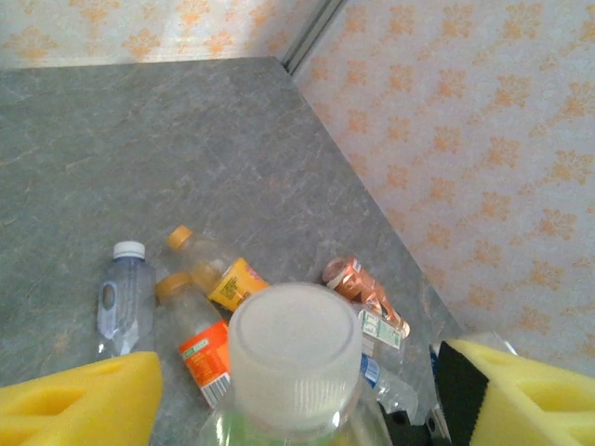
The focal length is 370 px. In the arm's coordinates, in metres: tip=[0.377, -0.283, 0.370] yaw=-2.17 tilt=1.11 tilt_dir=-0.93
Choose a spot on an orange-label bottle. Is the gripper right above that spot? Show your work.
Orange-label bottle: pixel (205, 357)
Where the gripper would land: (101, 426)
Error right in the image ~ 0.075 m
Error up in the image ~ 0.062 m
Image right, in the arm's axes = (cos(yaw), sin(yaw)) = (cos(-2.17), sin(-2.17)) = (-0.564, -0.826)
Image up, in the arm's axes = (-sin(yaw), cos(yaw)) = (0.826, -0.564)
Move = error right * image right + error up * image up = 0.075 * (-0.564, -0.826) + 0.062 * (0.826, -0.564) = (0.009, -0.097) m
Goal = tip + move = (0.377, -0.283) + (0.009, -0.097) = (0.386, -0.380) m
Distance to move = sqrt(0.009**2 + (-0.097)**2) = 0.097 m
Lined up (within 0.02 m)? 0.097 >= 0.02, so no
